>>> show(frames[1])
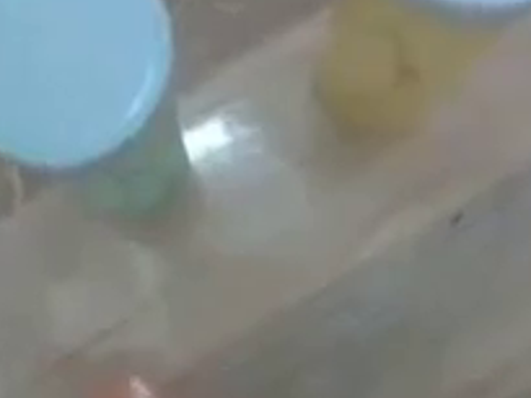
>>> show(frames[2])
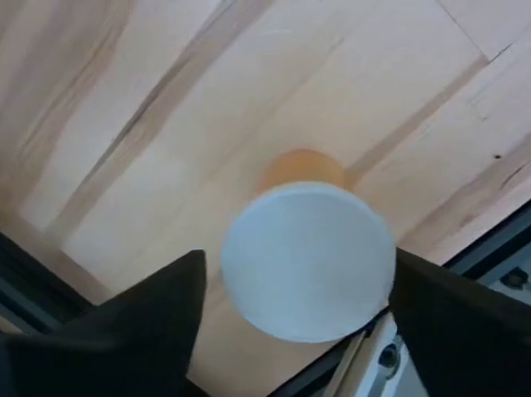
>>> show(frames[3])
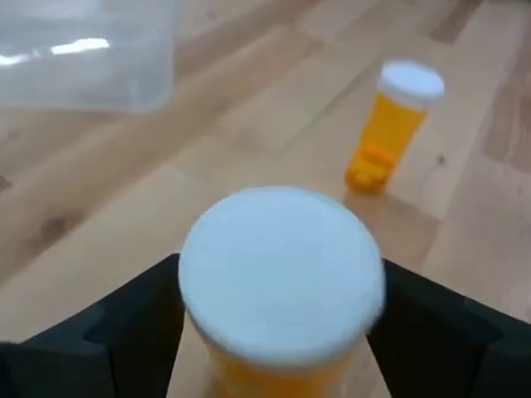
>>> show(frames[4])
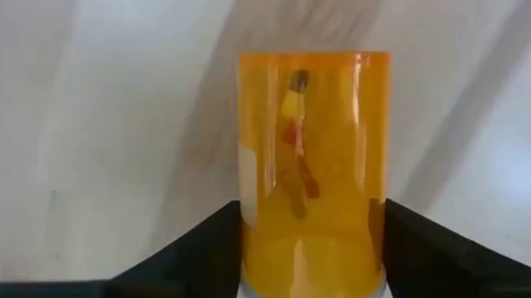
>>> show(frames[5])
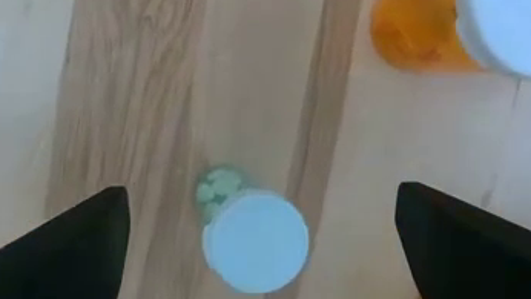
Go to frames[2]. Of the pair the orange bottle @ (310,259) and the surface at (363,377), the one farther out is the surface at (363,377).
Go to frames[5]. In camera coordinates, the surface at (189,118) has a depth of 7.1in.
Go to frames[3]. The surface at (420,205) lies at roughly 8.0in from the camera.
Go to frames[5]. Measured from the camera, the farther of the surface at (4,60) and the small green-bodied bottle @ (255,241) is the surface at (4,60).
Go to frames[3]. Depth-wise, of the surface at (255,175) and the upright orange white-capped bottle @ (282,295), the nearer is the upright orange white-capped bottle @ (282,295).
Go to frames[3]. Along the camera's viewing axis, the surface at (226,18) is 12.9in out.
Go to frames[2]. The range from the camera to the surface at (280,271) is 3.4in.
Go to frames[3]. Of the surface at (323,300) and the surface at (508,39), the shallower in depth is the surface at (323,300).
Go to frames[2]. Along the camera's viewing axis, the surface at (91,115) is 5.9in out.
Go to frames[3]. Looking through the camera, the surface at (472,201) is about 8.3in away.
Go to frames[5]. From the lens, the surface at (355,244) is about 8.0in away.
